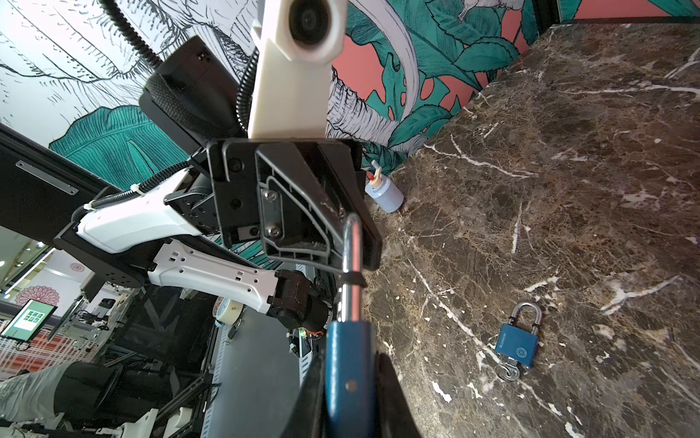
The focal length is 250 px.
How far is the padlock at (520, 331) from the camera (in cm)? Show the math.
Actual size ≈ 8.6 cm
Endpoints: (508, 372), (529, 301)
Size in the image = √((529 − 508)² + (372 − 301)²) = 74 px
Depth = focal length × actual size / size in the image = 250 × 8.6 / 74 = 29.1 cm
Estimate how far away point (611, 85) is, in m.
0.389
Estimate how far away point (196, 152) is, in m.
0.215
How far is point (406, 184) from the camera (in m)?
0.601
